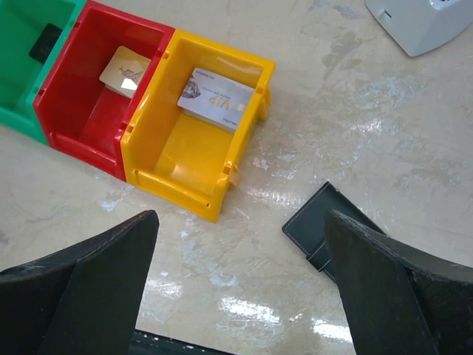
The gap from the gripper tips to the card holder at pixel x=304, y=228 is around 190 mm.
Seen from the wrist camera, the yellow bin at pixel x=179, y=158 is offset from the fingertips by 78 mm to the left.
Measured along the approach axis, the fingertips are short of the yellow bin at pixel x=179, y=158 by 177 mm.
